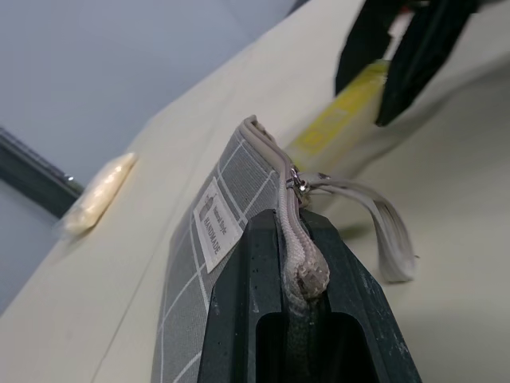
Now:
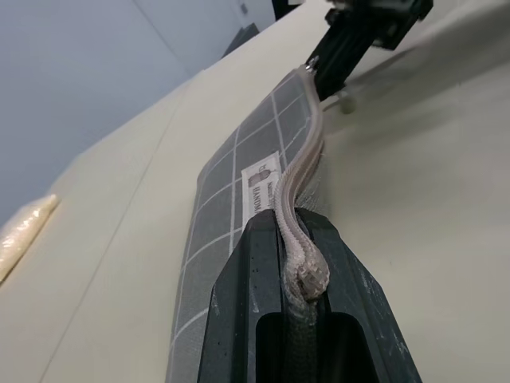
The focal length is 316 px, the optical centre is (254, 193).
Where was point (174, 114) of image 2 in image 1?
[242, 72]
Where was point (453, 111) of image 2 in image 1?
out of view
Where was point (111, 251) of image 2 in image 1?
[188, 199]
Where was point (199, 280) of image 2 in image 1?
hidden
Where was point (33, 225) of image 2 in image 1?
[117, 179]
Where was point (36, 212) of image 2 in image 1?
[118, 167]
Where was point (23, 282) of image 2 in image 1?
[111, 227]
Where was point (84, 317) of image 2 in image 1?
[167, 254]
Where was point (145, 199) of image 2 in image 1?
[218, 152]
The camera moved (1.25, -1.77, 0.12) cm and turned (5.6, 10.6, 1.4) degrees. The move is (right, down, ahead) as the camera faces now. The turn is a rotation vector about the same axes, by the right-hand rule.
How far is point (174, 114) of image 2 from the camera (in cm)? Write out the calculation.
In image 1: (242, 72)
Lens distortion: small
Corrected for the turn = (242, 72) rotated by (-5.6, -10.6, -1.4) degrees = (181, 105)
Parallax in y = 105 - 114 = -9 px, too small to triangulate
Depth by eye ≈ 56.8 cm
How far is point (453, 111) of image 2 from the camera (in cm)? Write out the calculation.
In image 1: out of view, so can't triangulate
Depth by eye ≈ 17.8 cm
